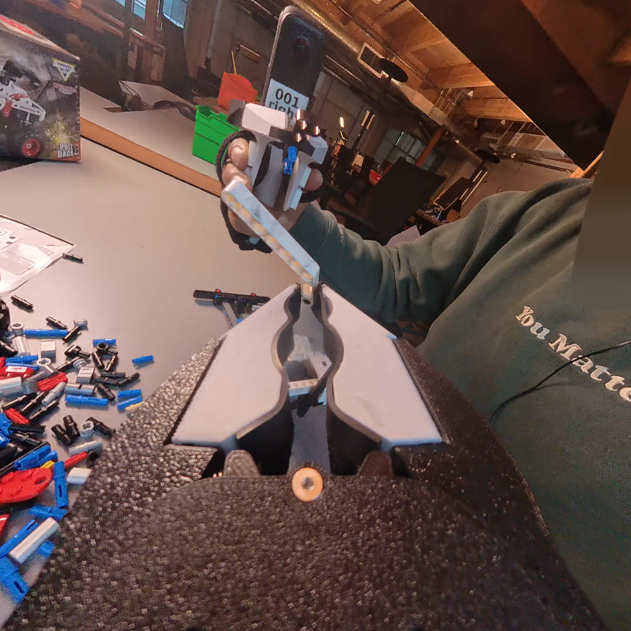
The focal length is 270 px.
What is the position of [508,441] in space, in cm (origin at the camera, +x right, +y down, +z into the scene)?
(19.1, 12.5, 26.4)

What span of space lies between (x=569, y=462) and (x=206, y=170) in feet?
2.530

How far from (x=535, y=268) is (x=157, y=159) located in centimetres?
69.8

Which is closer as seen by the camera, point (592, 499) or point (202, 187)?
point (592, 499)

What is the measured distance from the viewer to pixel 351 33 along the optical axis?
196.67 inches

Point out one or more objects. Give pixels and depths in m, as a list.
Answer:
- white perforated beam (272, 235): 0.121 m
- blue pin (289, 160): 0.160 m

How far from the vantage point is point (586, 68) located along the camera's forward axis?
10.669 ft

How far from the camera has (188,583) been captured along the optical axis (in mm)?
40

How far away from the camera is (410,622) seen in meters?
0.037

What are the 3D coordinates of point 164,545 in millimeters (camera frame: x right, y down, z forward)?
(-25, 38, 44)

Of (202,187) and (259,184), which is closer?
(259,184)

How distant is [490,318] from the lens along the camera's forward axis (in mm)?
323

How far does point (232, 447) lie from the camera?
0.063 metres

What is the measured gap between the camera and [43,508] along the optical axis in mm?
140

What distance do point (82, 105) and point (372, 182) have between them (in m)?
4.527

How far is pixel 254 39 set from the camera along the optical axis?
4.318 m

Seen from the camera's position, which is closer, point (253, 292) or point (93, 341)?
point (93, 341)

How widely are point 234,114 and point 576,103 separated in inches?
215.79
